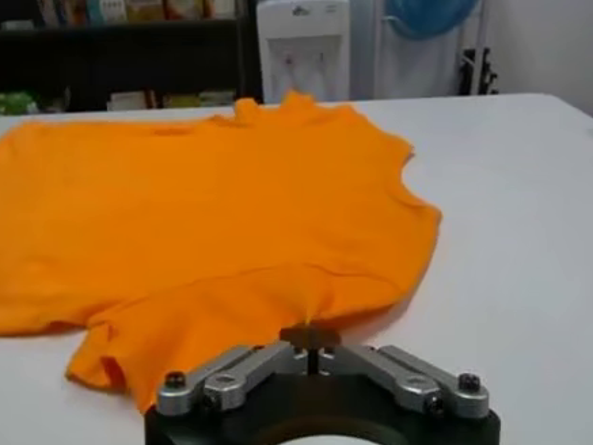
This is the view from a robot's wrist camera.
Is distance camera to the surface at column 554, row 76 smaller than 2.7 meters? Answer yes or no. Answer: yes
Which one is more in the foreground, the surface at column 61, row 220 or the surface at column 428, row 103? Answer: the surface at column 61, row 220
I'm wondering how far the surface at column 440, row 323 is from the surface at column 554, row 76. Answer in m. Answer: approx. 1.923 meters
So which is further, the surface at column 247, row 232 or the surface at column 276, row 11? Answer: the surface at column 276, row 11
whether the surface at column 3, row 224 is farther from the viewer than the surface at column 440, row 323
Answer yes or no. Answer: yes
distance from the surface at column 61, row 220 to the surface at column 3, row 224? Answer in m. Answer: approx. 0.053 meters
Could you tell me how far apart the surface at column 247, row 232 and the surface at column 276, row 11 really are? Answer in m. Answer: approx. 1.243 meters
